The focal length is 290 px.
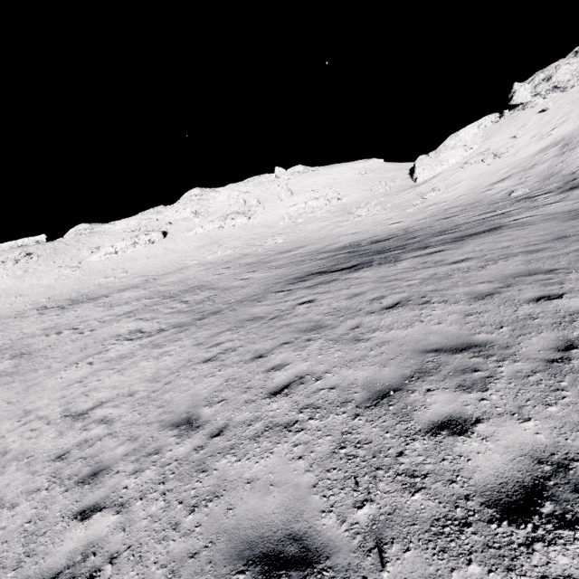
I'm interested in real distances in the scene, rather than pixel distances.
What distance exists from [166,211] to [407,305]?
66.0m

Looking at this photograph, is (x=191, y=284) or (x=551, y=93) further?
(x=551, y=93)

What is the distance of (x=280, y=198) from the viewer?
2174 inches

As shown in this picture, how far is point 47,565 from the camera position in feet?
13.6

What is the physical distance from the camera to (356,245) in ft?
81.5

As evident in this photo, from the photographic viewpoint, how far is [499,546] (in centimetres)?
241

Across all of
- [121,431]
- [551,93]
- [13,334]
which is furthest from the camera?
[551,93]

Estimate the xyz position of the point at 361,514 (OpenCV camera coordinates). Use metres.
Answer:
(0.77, 2.41, 3.11)

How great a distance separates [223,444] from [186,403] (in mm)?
2507

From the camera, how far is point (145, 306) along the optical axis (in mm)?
23031

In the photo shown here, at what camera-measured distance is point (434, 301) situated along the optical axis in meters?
7.54

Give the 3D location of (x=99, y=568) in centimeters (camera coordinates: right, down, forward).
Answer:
(-248, 363, 377)

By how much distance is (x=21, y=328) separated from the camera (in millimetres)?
25625

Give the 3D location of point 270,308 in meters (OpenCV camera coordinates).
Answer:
(-0.80, 0.83, 12.42)

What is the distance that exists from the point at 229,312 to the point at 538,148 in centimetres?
3981

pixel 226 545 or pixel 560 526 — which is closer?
pixel 560 526

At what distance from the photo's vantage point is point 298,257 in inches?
1076

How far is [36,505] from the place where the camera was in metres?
5.66

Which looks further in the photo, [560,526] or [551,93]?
[551,93]

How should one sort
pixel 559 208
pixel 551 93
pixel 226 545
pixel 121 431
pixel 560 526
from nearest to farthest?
pixel 560 526 < pixel 226 545 < pixel 121 431 < pixel 559 208 < pixel 551 93

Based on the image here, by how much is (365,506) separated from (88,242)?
64374 millimetres

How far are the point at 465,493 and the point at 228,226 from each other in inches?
2015

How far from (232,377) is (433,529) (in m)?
5.55
